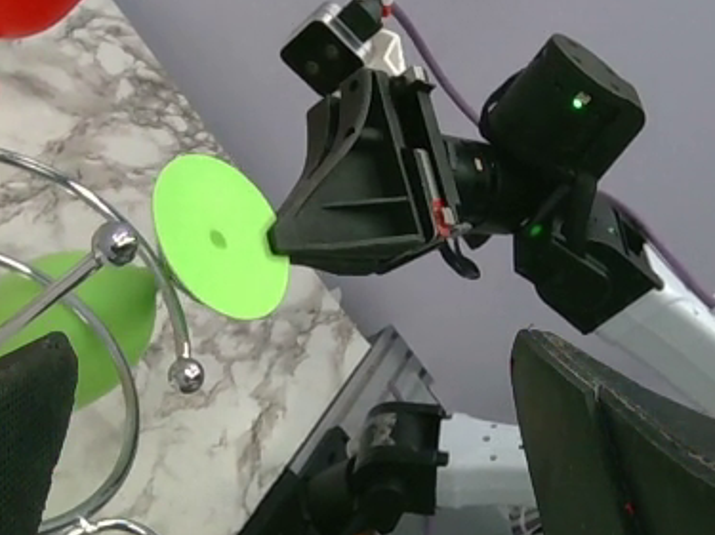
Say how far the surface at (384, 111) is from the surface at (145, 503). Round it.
Looks like 14 inches.
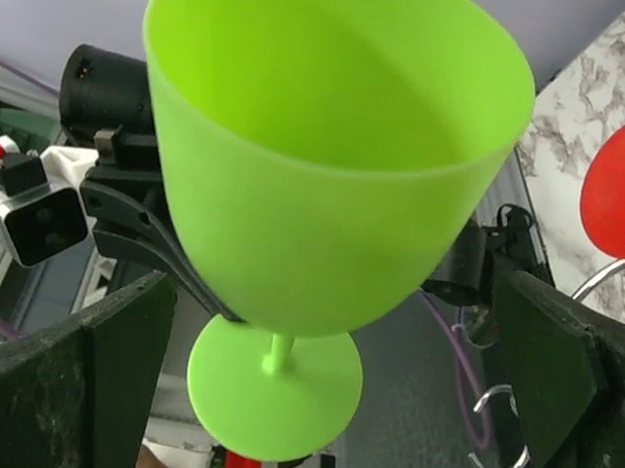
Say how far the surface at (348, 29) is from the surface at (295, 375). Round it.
Looks like 6 inches.
